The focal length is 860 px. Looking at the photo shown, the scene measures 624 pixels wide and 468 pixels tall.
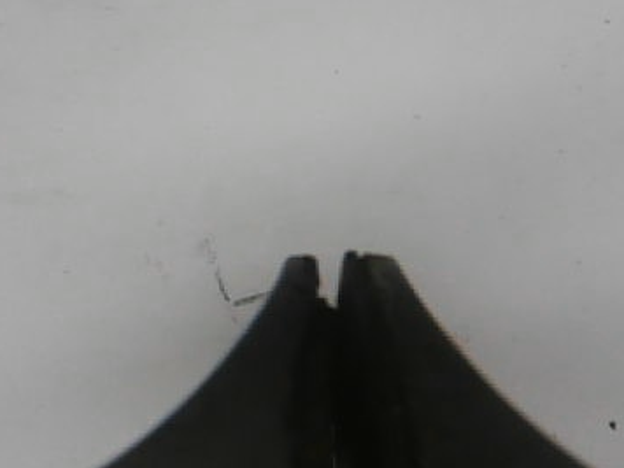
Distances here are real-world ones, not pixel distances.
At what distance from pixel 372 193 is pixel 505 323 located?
7.1 cm

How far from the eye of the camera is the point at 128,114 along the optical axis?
0.340 meters

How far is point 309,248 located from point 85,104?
0.105 m

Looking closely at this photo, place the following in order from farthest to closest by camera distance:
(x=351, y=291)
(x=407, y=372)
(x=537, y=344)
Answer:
(x=537, y=344) → (x=351, y=291) → (x=407, y=372)

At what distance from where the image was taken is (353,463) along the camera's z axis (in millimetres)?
97

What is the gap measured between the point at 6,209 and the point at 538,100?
0.213 meters

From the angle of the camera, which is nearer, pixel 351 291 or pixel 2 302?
pixel 351 291

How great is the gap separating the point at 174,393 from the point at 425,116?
14.4 cm

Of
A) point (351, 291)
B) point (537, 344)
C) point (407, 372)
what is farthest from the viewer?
point (537, 344)

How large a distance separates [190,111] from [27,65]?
0.067 metres

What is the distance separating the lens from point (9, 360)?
0.344 meters

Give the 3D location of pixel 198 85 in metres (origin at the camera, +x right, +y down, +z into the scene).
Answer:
(-0.045, -0.059, 0.338)

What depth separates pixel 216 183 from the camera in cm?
33.9

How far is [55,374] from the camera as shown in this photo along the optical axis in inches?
13.53

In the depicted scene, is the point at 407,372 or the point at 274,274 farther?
the point at 274,274

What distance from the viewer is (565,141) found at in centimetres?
33.1

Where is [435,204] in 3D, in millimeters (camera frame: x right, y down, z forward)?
(48, -11, 334)

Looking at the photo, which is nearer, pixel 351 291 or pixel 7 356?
pixel 351 291

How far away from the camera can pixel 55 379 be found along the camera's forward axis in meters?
0.344

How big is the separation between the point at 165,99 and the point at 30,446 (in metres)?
0.141

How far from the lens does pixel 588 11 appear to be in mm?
329

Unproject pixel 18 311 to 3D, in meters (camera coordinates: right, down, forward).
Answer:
(-0.113, 0.029, 0.344)

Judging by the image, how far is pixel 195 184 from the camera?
0.339 metres
